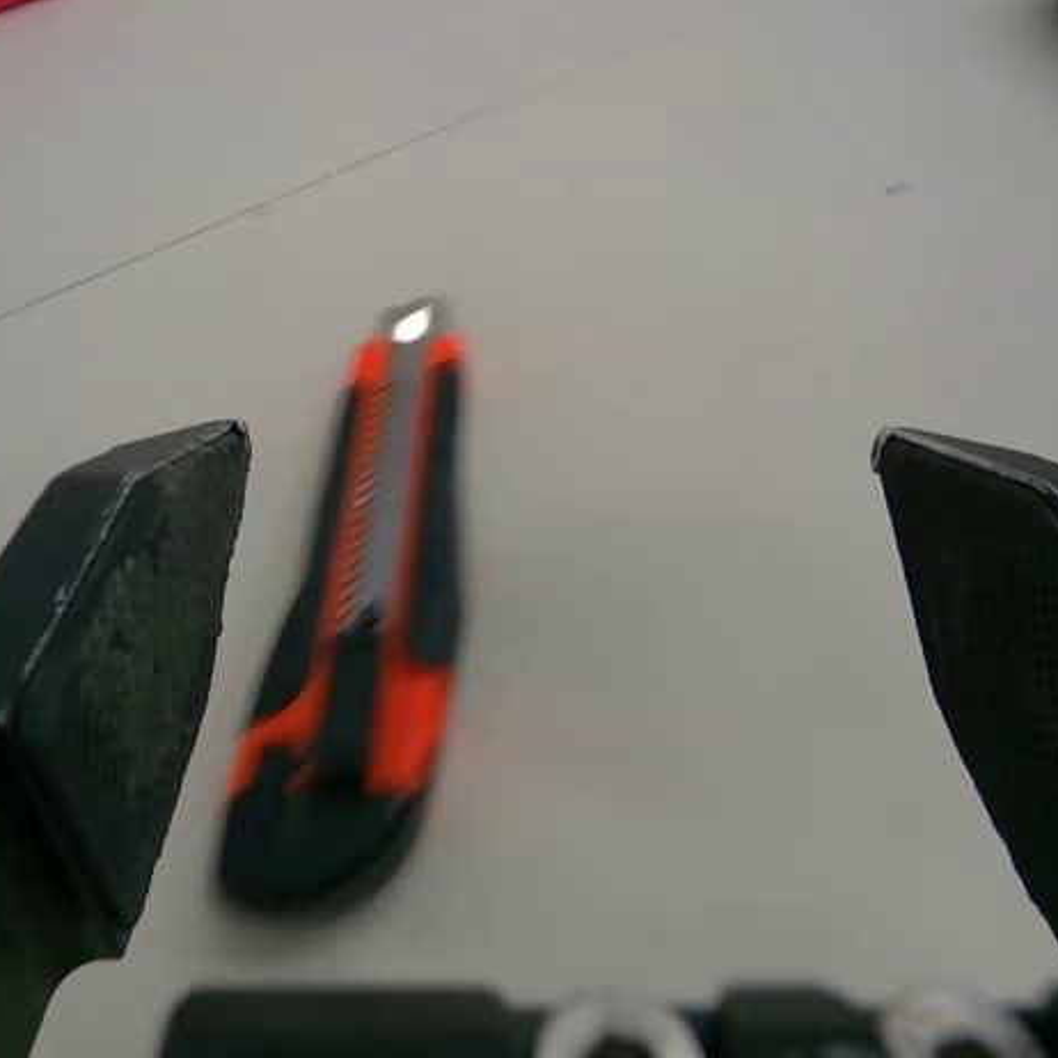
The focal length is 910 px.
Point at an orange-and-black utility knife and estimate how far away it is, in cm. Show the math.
Pixel: (362, 624)
Edges: (299, 592), (458, 637)
Apparent span = sqrt((458 - 299)**2 + (637 - 592)**2) = 165 px
True span ~ 3.5 cm
Distance from the camera = focal length * true span / apparent span = 910 * 3.5 / 165 = 19.3 cm
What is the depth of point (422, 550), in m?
0.188
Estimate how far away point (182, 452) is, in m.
0.080
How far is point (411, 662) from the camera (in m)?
0.172
